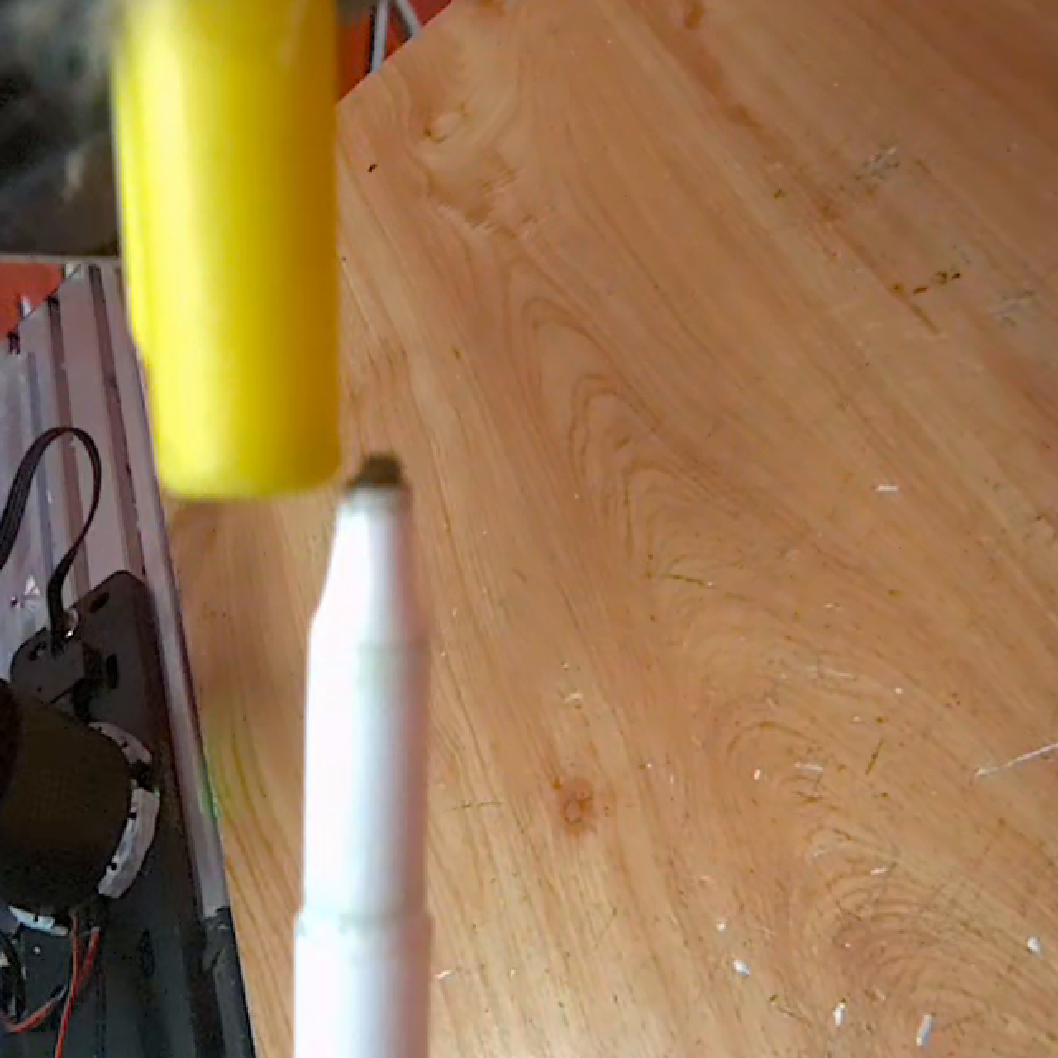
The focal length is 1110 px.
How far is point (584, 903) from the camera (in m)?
0.29
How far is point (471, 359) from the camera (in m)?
0.39
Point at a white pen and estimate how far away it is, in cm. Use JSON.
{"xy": [359, 979], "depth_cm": 7.9}
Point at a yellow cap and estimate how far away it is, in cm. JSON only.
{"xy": [227, 22], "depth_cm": 5.5}
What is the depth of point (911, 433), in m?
0.29
